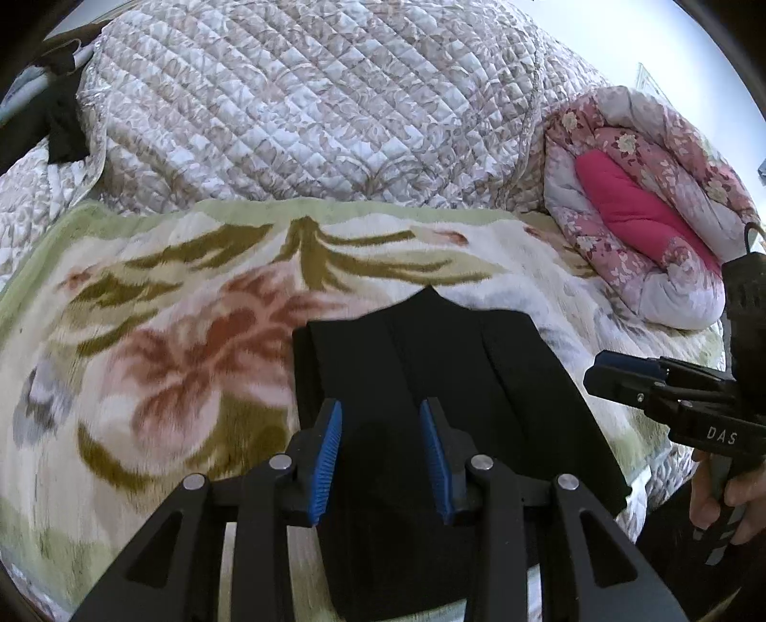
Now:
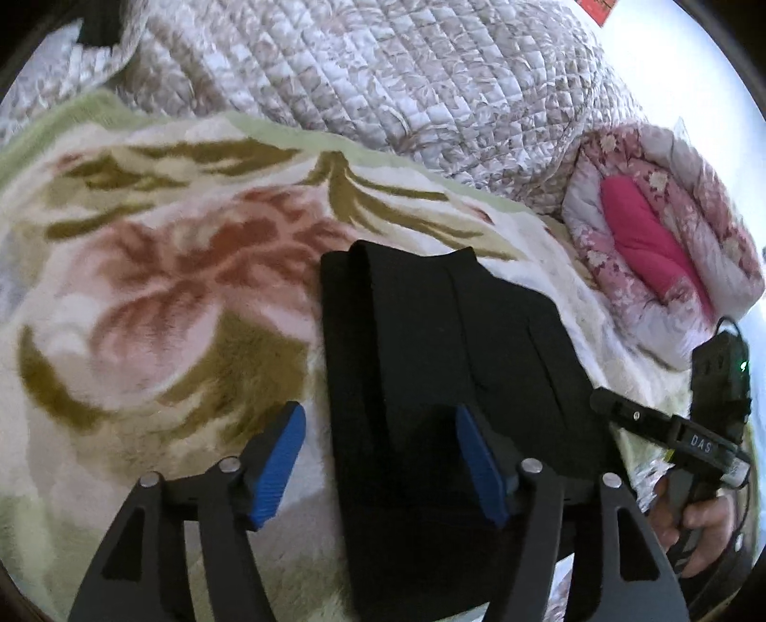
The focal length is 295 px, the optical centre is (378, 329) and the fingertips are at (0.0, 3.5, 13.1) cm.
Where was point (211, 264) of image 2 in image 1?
[209, 356]
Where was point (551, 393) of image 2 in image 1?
[514, 418]
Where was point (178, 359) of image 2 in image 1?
[196, 434]
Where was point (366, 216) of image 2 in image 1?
[337, 276]
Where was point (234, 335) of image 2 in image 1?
[232, 411]
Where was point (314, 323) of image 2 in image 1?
[290, 391]
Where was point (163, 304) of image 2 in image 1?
[179, 393]
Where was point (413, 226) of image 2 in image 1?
[382, 273]
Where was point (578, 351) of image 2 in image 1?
[561, 355]
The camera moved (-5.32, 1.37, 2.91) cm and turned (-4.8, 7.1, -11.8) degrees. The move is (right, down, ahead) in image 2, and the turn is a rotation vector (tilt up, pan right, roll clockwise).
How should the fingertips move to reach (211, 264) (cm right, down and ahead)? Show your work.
Same point in image 1: (209, 356)
Lens distortion: too large to triangulate
Depth by eye: about 15.1 cm
Right of the camera: about -9.8 cm
Down from the camera: about -3.8 cm
Offset = (right, down, depth) - fingertips = (-9.8, -3.8, 15.1) - (0.0, 3.5, 13.1) = (-9.8, -7.3, 2.0) cm
Between the fingers? no
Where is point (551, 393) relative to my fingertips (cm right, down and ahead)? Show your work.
Same point in image 1: (514, 418)
Lens distortion: too large to triangulate
Depth by eye: about 15.5 cm
Right of the camera: about 10.6 cm
Down from the camera: about 3.9 cm
Offset = (right, down, depth) - fingertips = (10.6, 3.9, 15.5) - (0.0, 3.5, 13.1) = (10.6, 0.4, 2.4) cm
Between the fingers? no
